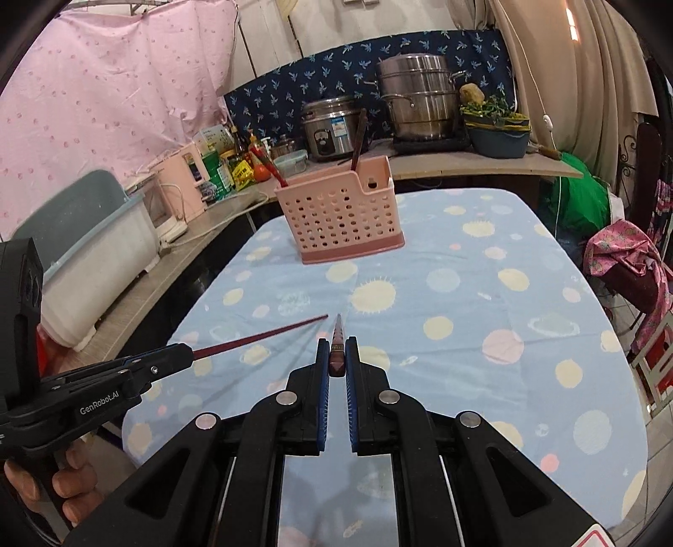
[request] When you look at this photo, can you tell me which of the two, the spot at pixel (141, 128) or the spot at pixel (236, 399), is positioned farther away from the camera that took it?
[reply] That's the spot at pixel (141, 128).
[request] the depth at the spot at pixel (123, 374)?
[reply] It's 96 mm away.
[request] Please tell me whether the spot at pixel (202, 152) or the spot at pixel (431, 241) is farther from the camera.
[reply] That would be the spot at pixel (202, 152).
